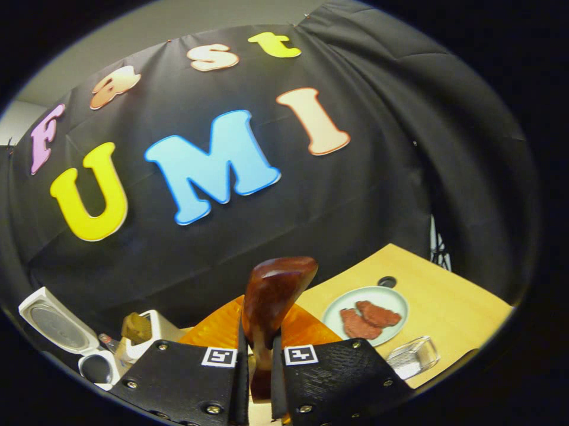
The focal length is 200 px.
How far does the camera sit from pixel column 409, row 222 (cm)? Number only. 65
Check if pixel column 216, row 247 is closer to camera than pixel column 308, row 264. (Y/N) N
Pixel column 194, row 321 is how far from the camera (cm)? Number only. 52
How far does the camera sit from pixel column 376, row 323 (cm)? Number only. 31
which is nearer, pixel column 127, row 338 or pixel column 228, row 259 pixel column 127, row 338
